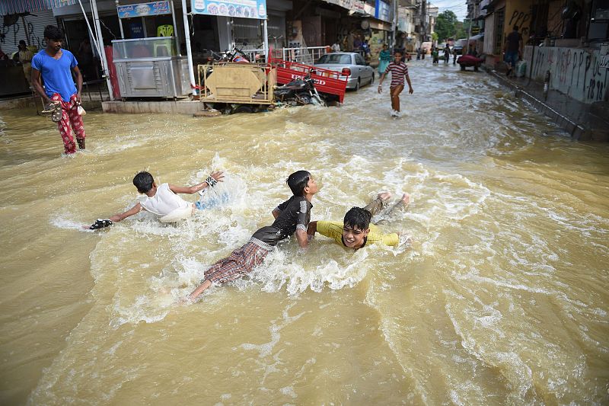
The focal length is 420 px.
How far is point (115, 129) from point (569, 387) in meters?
10.6

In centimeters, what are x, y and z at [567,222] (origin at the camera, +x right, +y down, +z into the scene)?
(300, 22, 478)

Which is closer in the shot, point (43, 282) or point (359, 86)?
point (43, 282)

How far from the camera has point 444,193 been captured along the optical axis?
584 centimetres

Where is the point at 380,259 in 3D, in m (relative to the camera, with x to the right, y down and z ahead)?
(0.73, 0.54, 4.02)

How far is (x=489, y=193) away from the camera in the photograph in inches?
225

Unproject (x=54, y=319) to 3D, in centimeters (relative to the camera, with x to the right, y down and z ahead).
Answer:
(-194, 91, 326)

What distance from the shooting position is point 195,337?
3064mm

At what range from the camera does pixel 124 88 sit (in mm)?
12773

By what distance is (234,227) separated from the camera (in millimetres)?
4883

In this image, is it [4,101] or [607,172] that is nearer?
[607,172]

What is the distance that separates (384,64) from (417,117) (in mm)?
11973

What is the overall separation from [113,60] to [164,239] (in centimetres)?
1037

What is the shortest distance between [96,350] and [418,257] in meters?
2.86

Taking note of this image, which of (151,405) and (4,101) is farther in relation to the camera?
(4,101)

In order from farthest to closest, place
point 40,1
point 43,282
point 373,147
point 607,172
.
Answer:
point 40,1
point 373,147
point 607,172
point 43,282

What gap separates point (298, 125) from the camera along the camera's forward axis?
1009 cm

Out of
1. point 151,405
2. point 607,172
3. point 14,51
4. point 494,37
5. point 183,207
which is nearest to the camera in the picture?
point 151,405

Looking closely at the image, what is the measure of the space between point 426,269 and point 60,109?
6.53 metres

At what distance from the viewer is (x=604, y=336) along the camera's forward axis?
2.95 m

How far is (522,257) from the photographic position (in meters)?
4.06

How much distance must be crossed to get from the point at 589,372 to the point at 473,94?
15.0 metres

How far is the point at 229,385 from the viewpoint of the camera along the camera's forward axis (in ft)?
8.68
